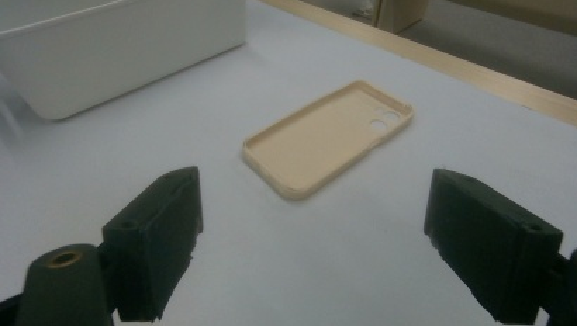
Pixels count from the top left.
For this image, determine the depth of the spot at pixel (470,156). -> Approximately 28 centimetres.
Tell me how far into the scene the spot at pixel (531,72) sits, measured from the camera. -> Looks like 162 centimetres.
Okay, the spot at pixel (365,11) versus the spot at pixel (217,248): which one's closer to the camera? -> That would be the spot at pixel (217,248).
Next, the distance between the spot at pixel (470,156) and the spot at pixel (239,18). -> Close to 31 centimetres.
